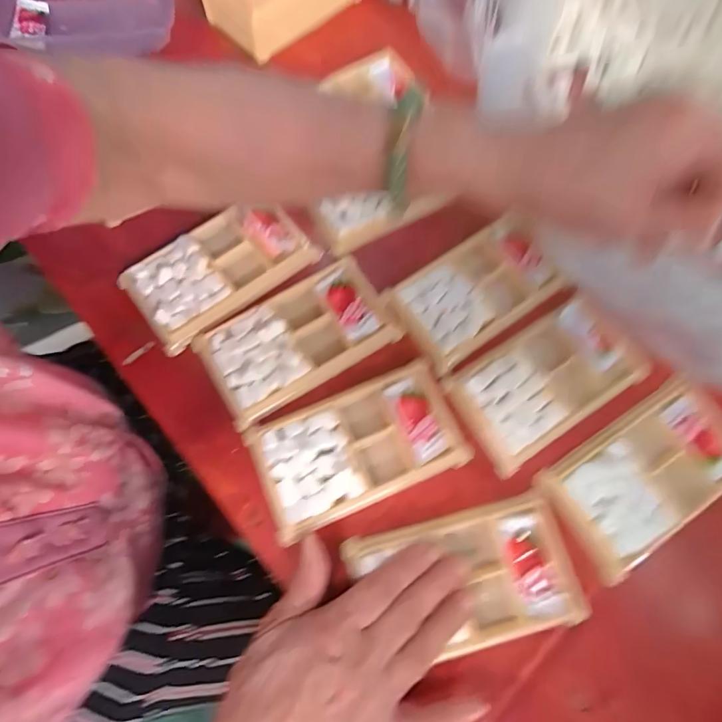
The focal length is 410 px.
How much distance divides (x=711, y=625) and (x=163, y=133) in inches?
17.99

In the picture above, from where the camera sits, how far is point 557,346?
30.7cm

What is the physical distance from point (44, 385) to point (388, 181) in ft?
0.798

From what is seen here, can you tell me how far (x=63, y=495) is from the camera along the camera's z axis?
26.5 centimetres

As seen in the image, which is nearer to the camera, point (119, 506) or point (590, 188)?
point (590, 188)

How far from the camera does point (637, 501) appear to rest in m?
0.275

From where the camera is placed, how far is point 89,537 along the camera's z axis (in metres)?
0.285

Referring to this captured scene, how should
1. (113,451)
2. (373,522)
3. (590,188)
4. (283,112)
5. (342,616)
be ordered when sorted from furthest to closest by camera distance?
1. (113,451)
2. (373,522)
3. (342,616)
4. (283,112)
5. (590,188)

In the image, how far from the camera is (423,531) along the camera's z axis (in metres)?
0.268

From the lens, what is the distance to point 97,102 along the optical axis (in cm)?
20.4

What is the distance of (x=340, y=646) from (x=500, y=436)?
0.536 feet

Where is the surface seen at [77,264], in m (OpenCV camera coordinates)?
(-0.224, -0.076, 0.325)

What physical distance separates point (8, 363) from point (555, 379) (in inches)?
13.64

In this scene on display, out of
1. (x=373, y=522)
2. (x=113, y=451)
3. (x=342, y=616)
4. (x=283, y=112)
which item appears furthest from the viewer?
(x=113, y=451)

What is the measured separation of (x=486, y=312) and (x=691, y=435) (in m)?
0.167

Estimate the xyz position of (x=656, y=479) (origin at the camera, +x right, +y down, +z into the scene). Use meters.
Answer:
(0.200, 0.080, 0.278)

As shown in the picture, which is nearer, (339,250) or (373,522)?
(373,522)

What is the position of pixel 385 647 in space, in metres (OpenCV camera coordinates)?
(0.013, 0.159, 0.228)

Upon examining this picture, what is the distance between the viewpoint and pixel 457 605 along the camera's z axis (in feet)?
0.805

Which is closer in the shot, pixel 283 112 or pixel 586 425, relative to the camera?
pixel 283 112

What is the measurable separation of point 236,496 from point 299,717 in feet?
0.413

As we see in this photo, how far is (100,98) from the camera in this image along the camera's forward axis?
20.3cm

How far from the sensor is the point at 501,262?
0.331 metres
